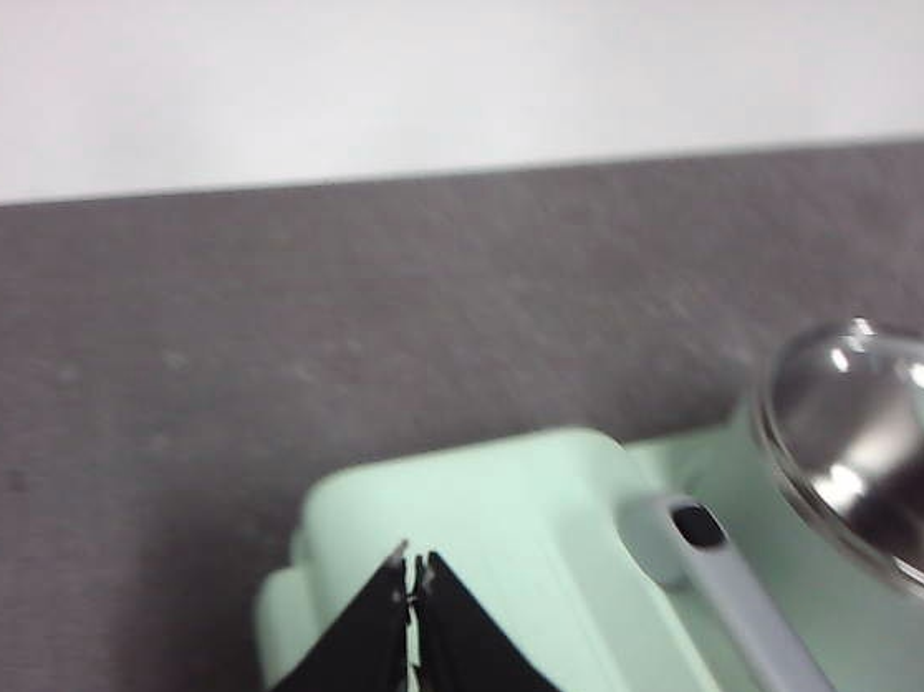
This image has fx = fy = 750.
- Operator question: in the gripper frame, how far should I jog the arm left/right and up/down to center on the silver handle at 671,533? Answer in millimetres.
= 101 to the right, then 83 down
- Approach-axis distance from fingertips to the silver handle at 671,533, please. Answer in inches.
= 6.1
